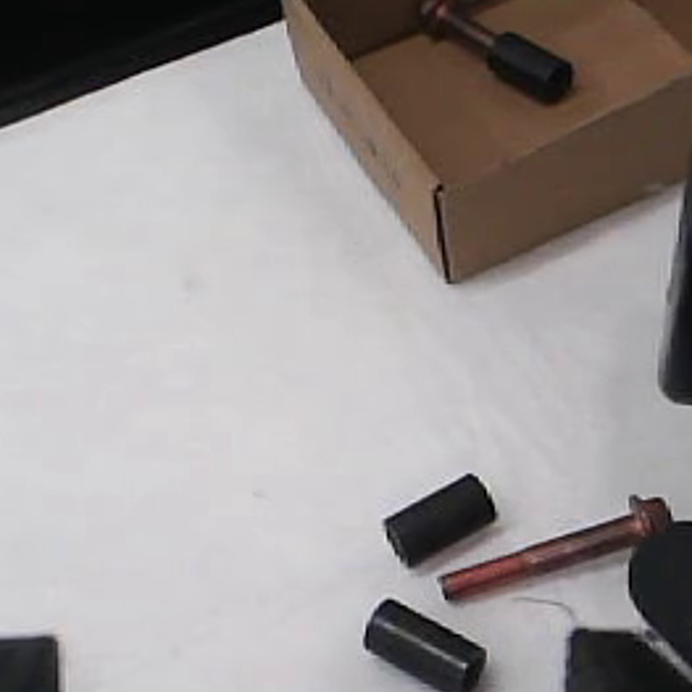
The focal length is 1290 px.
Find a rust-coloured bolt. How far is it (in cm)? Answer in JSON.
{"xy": [572, 543], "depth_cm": 39.2}
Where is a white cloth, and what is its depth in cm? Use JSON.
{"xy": [98, 377], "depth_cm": 48.9}
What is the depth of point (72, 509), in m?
0.453
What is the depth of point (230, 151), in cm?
55.4
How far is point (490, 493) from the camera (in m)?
0.424
